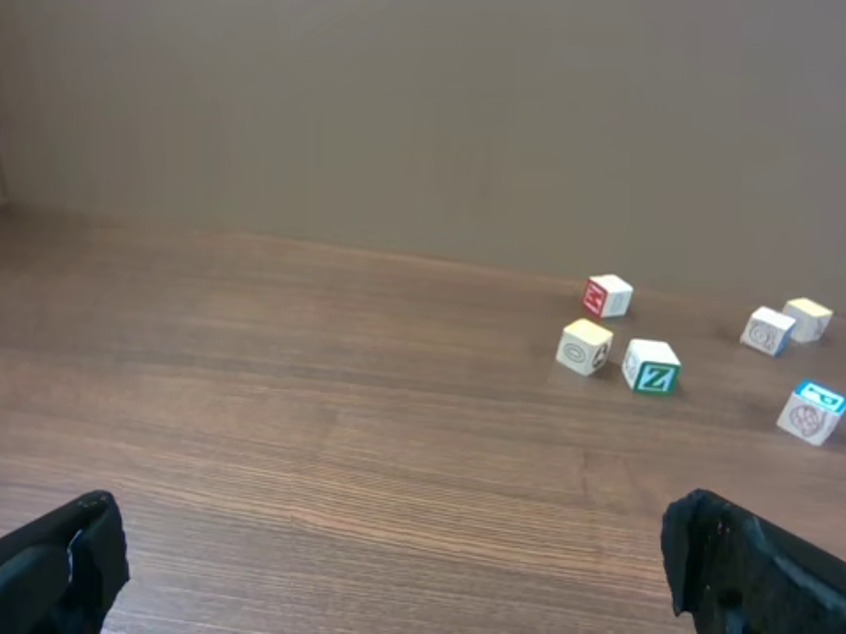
- To grab the pale wooden cube located at x=586, y=340, do I steer left or right?
1: left
2: right
- 2: right
- Where along the depth axis is the pale wooden cube located at x=586, y=340, counting from the camera?
1: 0.094 metres
2: 0.205 metres
3: 0.969 metres
4: 0.446 metres
- 4: 0.446 metres
